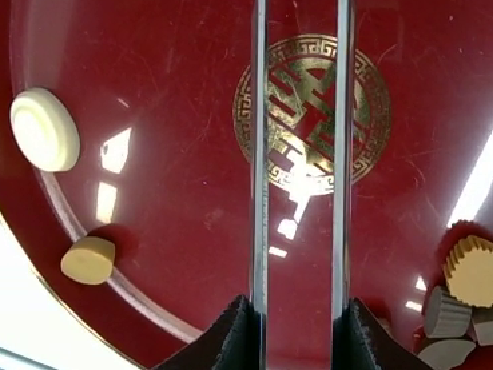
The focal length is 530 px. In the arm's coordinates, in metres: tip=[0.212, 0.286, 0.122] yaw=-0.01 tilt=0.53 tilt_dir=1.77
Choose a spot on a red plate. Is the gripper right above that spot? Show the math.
Red plate: pixel (120, 19)
Where the gripper would land: (328, 207)
Error right in the picture ≈ -0.091 m
Error up in the picture ≈ 0.082 m
Picture right, in the arm's axes = (cos(yaw), sin(yaw)) = (cos(-0.01), sin(-0.01)) = (1.000, -0.010)
Picture up, in the arm's axes = (-sin(yaw), cos(yaw)) = (0.010, 1.000)
Move = error right × picture right + error up × picture up = -0.091 × (1.000, -0.010) + 0.082 × (0.010, 1.000) = (-0.090, 0.083) m
New position = tip + move = (0.212, 0.286) + (-0.090, 0.083) = (0.122, 0.369) m
Length of the move = √((-0.090)² + 0.083²) = 0.122 m
Lined up (within 0.02 m)? 0.122 ≥ 0.02, so no
